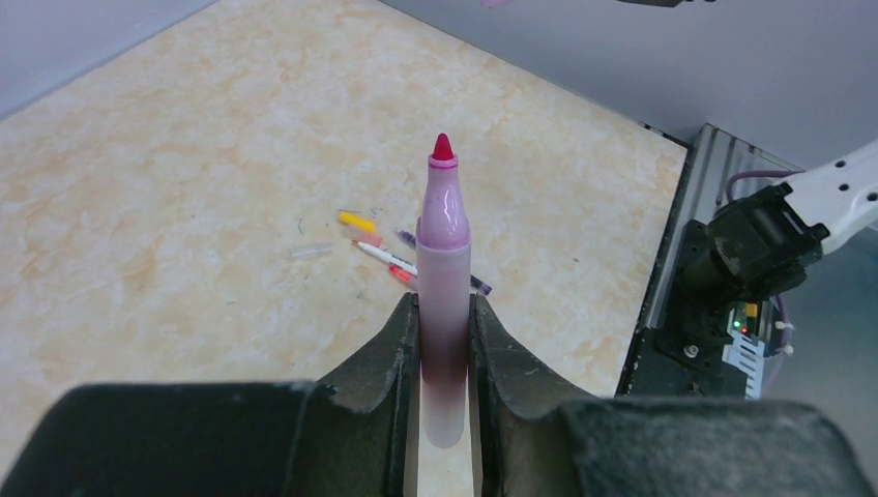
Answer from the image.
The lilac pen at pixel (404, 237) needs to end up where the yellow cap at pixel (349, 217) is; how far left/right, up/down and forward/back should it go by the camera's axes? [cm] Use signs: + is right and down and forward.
(-5.8, -2.1, -0.6)
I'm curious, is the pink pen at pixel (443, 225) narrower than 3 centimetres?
Yep
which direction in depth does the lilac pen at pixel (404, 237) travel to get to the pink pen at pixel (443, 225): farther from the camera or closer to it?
closer
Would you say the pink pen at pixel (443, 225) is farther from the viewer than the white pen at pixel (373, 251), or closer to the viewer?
closer
